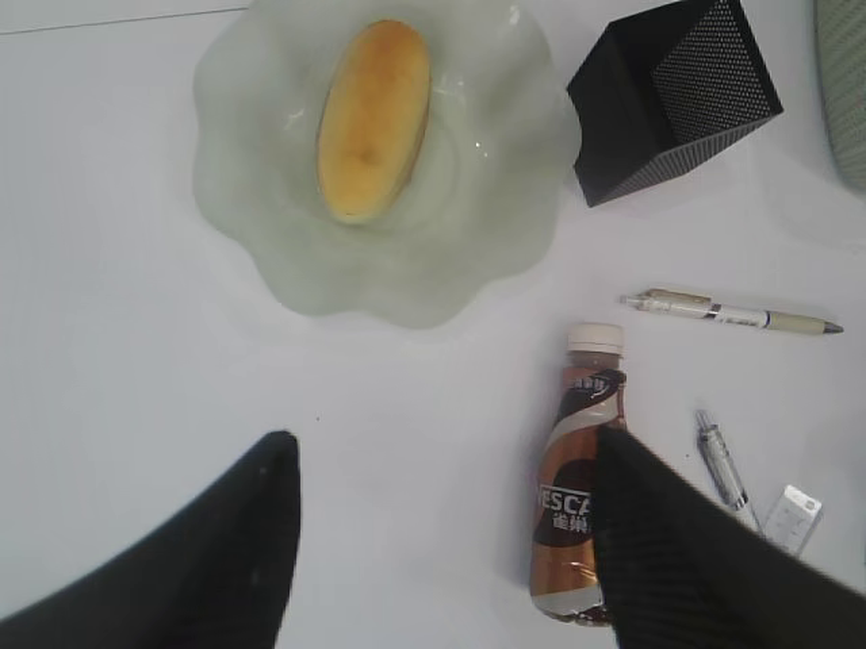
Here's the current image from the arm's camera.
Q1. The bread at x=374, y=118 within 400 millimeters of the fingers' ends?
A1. yes

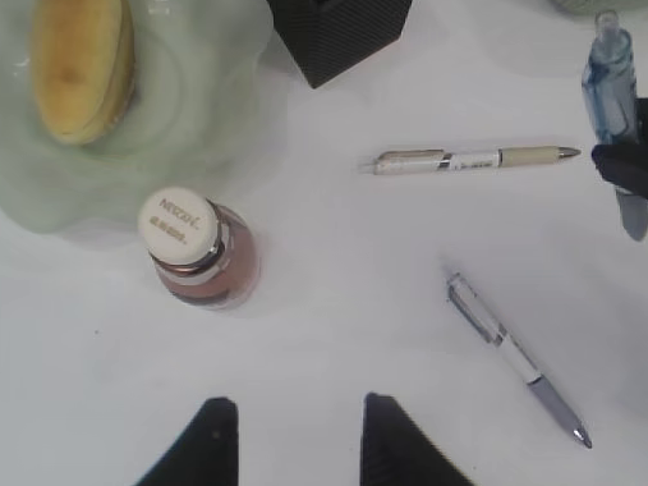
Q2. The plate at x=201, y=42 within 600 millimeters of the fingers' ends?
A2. yes

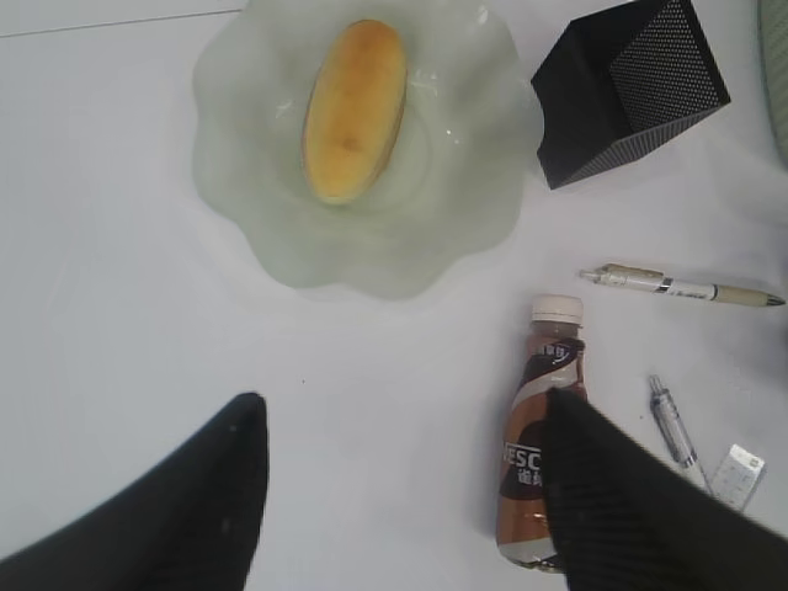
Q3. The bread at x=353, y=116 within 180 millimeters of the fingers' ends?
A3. no

